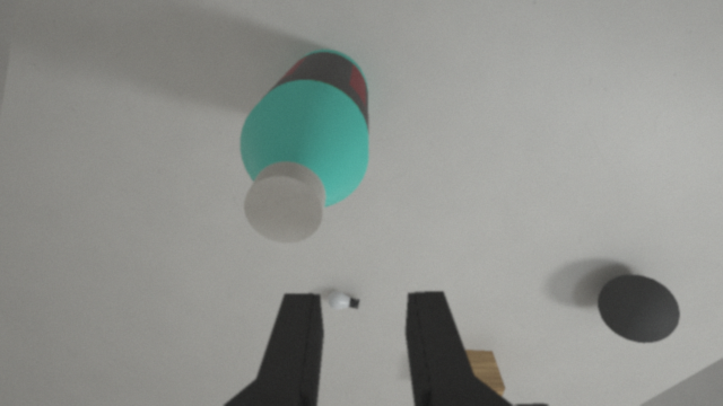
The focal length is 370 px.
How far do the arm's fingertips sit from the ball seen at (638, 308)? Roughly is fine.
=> The distance separating the ball seen at (638, 308) from the fingertips is 14 in.
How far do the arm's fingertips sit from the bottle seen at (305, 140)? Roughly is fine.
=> The distance separating the bottle seen at (305, 140) from the fingertips is 3 in.
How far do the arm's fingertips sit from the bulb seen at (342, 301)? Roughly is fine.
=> The distance separating the bulb seen at (342, 301) from the fingertips is 12 in.
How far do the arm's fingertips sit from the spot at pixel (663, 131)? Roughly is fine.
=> The distance separating the spot at pixel (663, 131) from the fingertips is 14 in.
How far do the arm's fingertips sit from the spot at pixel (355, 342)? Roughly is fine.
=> The distance separating the spot at pixel (355, 342) from the fingertips is 15 in.
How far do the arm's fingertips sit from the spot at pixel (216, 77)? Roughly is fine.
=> The distance separating the spot at pixel (216, 77) from the fingertips is 10 in.
